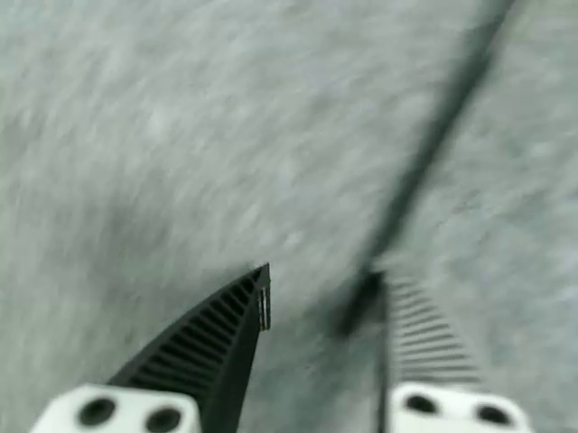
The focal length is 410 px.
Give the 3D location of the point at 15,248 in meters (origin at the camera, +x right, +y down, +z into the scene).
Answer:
(-0.089, 0.010, 0.133)

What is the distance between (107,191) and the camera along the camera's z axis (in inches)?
5.26

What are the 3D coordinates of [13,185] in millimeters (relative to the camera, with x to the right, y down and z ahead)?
(-90, -10, 133)

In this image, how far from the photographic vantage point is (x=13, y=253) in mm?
133

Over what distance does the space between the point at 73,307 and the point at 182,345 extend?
63 mm

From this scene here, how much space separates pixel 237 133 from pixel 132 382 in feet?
0.252

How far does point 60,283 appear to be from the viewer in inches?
5.34

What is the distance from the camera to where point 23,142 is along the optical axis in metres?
0.133

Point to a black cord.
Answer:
(424, 162)

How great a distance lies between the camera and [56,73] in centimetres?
13.2

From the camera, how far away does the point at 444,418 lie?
0.231 ft

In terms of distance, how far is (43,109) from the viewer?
0.433ft

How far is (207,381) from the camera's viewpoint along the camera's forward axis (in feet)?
0.282
